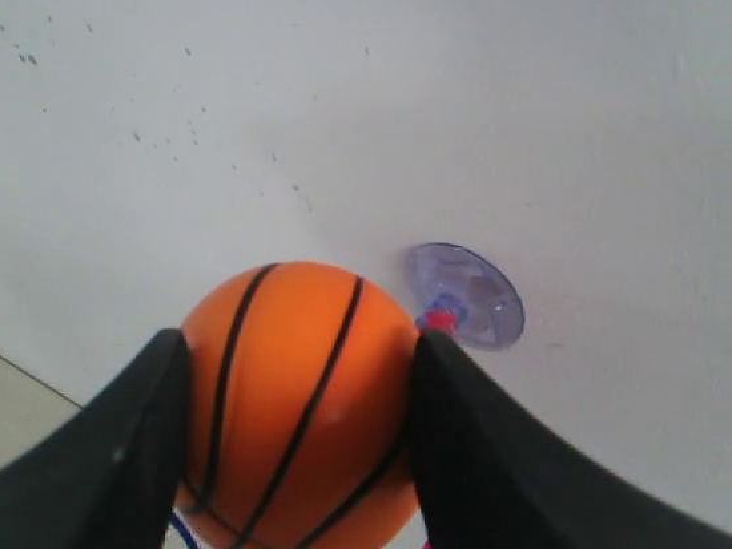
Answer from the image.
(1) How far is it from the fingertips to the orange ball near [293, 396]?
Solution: The orange ball near [293, 396] is 1.3 centimetres away.
